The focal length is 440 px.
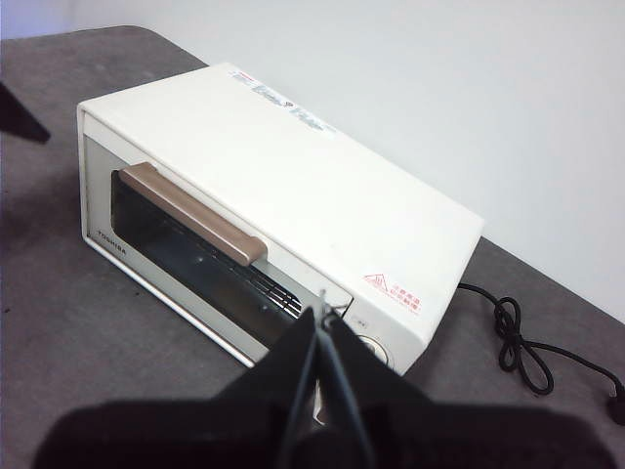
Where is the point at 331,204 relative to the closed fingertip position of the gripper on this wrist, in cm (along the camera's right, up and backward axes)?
(1.1, 5.2, -27.0)

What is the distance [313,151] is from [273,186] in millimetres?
83

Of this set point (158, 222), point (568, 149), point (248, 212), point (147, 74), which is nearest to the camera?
point (248, 212)

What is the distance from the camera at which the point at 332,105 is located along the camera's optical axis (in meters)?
0.869

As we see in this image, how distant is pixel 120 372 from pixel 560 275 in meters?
0.737

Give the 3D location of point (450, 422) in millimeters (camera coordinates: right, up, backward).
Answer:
(16, -24, -55)

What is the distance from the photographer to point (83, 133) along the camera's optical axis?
413mm

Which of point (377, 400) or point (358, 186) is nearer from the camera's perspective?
point (377, 400)

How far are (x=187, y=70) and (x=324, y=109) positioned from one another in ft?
1.002

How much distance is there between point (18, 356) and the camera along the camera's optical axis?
414 mm

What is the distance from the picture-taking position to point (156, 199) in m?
0.370

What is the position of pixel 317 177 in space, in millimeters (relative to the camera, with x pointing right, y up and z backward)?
(-2, 54, -428)

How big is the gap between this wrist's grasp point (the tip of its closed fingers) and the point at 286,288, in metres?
0.242

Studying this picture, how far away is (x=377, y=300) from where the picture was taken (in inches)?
13.17

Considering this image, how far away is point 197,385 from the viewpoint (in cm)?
45.1

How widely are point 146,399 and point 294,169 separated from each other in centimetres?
26.2

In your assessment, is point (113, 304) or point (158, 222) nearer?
point (158, 222)

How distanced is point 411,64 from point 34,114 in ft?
1.979

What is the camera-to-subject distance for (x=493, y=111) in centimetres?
72.7

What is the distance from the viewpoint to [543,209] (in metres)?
0.765

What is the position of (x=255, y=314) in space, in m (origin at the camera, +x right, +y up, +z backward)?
(-0.061, -0.077, -0.417)

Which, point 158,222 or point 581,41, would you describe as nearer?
point 158,222

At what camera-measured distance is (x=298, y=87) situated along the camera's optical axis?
2.915 feet

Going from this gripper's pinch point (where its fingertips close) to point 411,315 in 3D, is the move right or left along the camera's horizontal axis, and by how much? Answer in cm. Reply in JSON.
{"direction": "right", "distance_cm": 7.0}

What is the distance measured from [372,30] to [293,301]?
0.571 m

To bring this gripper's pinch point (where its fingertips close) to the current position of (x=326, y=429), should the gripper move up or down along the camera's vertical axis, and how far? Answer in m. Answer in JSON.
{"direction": "down", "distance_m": 0.022}

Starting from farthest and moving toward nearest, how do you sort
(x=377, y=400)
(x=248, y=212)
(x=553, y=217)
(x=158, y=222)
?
(x=553, y=217), (x=158, y=222), (x=248, y=212), (x=377, y=400)
